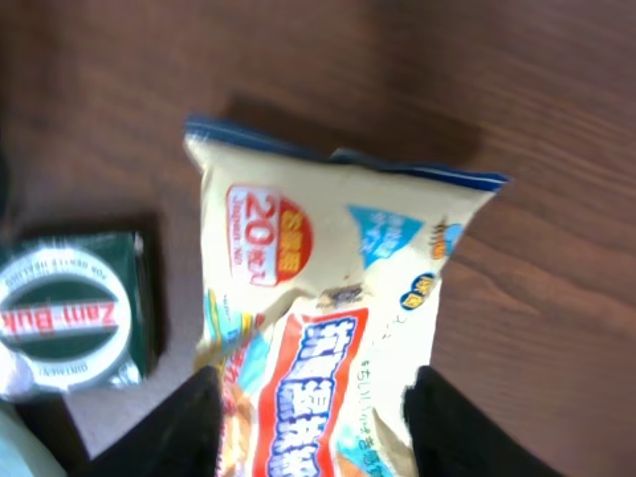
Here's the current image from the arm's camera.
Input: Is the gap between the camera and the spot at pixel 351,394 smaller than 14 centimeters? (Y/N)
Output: N
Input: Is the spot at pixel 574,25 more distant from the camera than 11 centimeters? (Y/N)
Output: Y
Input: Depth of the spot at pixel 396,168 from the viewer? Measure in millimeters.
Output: ~178 millimeters
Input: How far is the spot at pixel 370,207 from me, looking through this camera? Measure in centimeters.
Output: ~16.9 centimeters
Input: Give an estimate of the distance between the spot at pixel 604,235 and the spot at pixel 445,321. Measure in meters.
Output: ~0.107 meters
